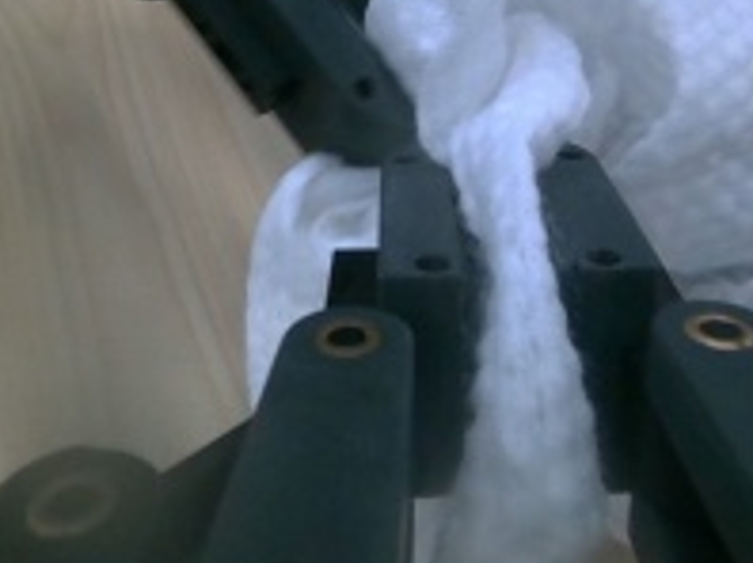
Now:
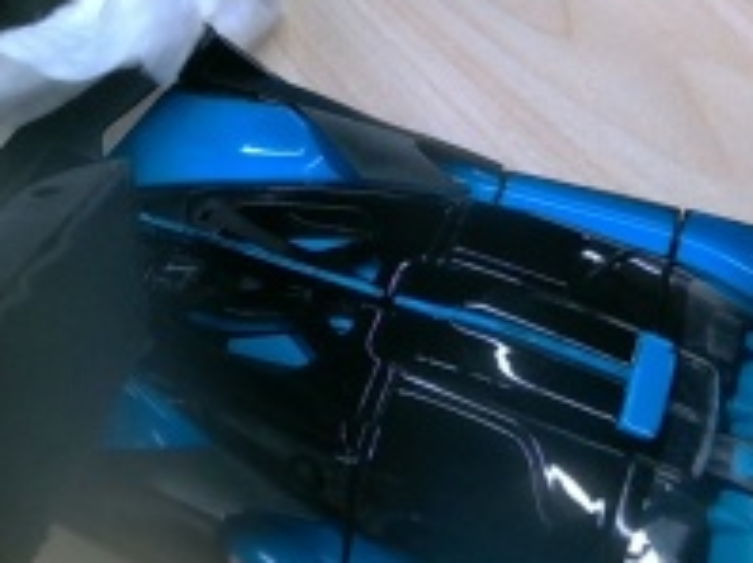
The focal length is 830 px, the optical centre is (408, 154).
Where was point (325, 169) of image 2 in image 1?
hidden
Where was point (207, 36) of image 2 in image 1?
moved
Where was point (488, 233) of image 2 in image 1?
out of view
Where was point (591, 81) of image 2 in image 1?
out of view
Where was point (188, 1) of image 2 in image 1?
moved
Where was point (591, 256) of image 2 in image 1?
out of view
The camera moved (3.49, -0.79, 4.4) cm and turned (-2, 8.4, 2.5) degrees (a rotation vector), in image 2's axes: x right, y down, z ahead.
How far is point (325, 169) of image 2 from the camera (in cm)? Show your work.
In image 1: hidden, so can't triangulate
Estimated depth ≈ 11.5 cm
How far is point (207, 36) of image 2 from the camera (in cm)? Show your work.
In image 1: it moved, so can't triangulate
Estimated depth ≈ 12.4 cm
